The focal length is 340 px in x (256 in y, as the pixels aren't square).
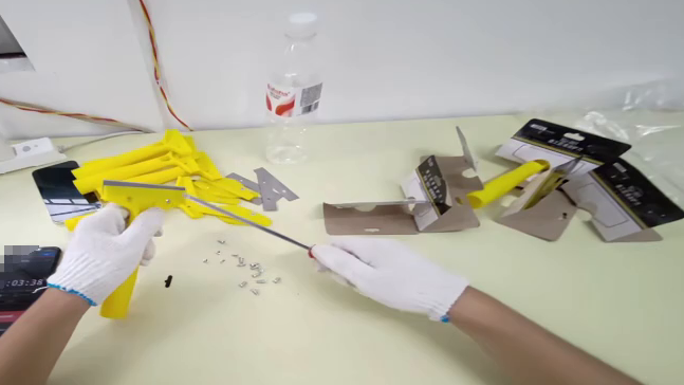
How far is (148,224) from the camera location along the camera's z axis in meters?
0.282

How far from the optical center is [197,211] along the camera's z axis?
43.9 centimetres

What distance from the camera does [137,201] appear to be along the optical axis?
291 mm

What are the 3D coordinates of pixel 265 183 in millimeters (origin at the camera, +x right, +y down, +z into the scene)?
(-110, -21, 514)

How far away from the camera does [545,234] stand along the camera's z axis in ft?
1.721

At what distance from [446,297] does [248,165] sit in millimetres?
379

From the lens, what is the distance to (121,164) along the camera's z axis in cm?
45.1

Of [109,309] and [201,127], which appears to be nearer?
[109,309]

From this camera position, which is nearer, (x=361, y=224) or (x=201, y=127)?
(x=361, y=224)

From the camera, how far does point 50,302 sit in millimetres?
201

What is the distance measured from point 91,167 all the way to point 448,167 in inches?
20.93

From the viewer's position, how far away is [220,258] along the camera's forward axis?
0.383m

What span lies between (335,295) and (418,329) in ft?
0.292

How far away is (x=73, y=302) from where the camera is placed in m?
0.211

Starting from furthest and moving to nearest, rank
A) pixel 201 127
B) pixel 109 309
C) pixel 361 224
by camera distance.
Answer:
pixel 201 127 → pixel 361 224 → pixel 109 309

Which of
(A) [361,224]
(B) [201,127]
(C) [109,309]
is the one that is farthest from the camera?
(B) [201,127]

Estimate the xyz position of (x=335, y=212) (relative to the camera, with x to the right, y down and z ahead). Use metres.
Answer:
(-0.009, 0.034, 0.489)

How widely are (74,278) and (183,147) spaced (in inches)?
13.74

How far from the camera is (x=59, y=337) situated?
202mm

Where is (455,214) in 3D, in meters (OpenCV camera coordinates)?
(0.132, 0.041, 0.493)

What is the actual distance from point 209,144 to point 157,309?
40.7cm

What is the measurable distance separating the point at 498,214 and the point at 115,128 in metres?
0.624
